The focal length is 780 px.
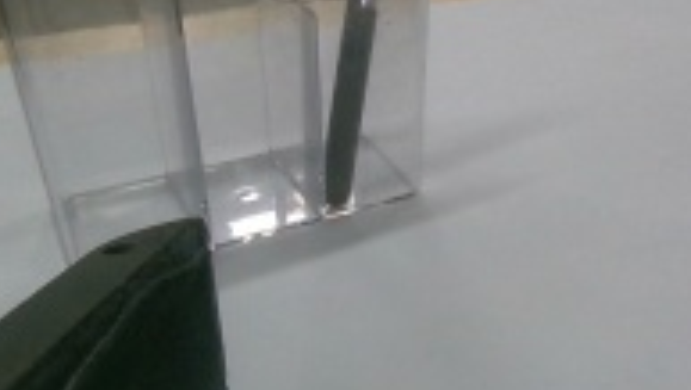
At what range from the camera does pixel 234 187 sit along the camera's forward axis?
26.8 cm

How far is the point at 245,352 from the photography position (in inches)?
9.43

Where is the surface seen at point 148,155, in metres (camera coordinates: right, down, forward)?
(-0.058, -0.012, 0.250)

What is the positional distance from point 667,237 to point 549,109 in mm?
111

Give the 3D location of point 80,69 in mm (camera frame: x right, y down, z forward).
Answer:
(-71, -35, 232)

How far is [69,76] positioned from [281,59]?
0.059 m

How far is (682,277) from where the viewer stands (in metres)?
0.259

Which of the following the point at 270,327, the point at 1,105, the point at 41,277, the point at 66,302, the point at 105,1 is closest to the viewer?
the point at 66,302

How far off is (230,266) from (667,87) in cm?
25.3

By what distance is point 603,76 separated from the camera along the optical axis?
403 millimetres

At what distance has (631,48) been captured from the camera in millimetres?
434

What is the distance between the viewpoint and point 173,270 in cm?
8.5

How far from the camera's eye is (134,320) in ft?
0.256

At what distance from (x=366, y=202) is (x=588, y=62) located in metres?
0.191

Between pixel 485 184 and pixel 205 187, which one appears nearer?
pixel 205 187

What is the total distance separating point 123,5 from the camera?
0.227 meters

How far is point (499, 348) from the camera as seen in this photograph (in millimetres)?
235

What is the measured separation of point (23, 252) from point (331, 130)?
0.111 metres

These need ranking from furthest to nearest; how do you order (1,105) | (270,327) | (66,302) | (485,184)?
(1,105), (485,184), (270,327), (66,302)

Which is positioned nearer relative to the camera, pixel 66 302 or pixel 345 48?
pixel 66 302

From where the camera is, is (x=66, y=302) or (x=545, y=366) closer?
(x=66, y=302)

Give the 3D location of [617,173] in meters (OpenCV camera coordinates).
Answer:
(0.116, -0.009, 0.319)
